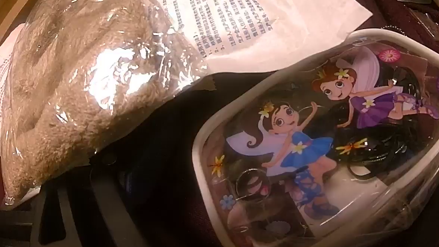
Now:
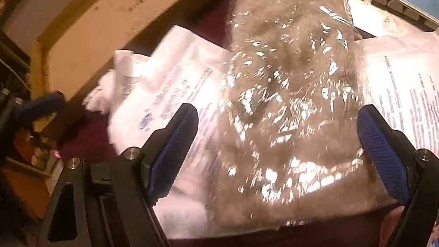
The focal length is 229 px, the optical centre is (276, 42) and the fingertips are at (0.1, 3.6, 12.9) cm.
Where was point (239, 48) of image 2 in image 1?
[38, 16]
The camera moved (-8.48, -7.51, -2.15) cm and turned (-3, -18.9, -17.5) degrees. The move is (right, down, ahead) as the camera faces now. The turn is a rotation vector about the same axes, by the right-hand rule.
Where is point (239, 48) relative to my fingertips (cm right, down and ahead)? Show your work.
Match in image 1: (38, 16)
Lens distortion: too large to triangulate
Depth by eye ≈ 15.8 cm
Right of the camera = (x - centre x) × depth / focal length = (239 - 276) × 15.8 / 229 = -2.6 cm
Down from the camera = (y - centre y) × depth / focal length = (48 - 42) × 15.8 / 229 = 0.4 cm
Offset = (right, down, depth) - fingertips = (-2.6, 0.4, 15.8) - (0.1, 3.6, 12.9) = (-2.7, -3.2, 2.9) cm
Would closing now pinch that exact spot? no
